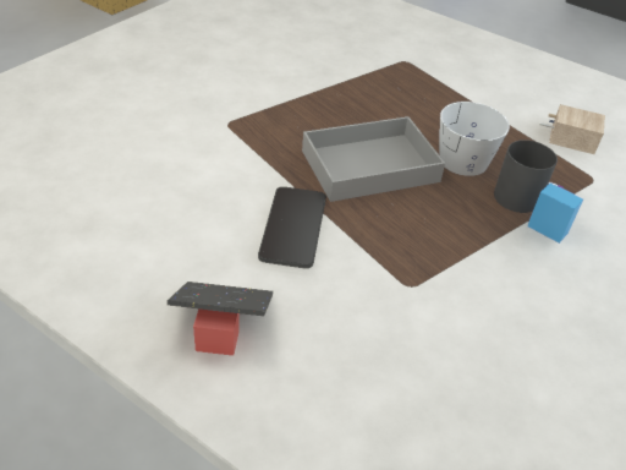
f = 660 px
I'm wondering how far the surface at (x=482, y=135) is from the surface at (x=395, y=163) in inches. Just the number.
6.2
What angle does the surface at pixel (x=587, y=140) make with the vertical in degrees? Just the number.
0
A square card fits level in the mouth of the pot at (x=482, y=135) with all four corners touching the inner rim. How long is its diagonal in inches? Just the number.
4.1
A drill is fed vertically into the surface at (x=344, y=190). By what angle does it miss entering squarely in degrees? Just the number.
90
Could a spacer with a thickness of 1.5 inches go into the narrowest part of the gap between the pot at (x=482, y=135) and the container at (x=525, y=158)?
No
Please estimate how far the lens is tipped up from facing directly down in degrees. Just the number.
47
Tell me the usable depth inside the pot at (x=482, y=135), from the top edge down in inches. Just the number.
3.0
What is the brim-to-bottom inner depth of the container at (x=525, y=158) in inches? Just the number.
3.2
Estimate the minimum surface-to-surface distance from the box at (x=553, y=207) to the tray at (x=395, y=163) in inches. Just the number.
5.9
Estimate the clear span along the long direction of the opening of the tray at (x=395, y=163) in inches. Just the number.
7.1
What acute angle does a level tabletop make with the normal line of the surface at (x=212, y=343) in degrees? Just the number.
0
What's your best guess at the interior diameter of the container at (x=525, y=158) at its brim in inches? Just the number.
2.7
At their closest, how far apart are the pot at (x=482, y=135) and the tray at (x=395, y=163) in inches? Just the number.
0.7
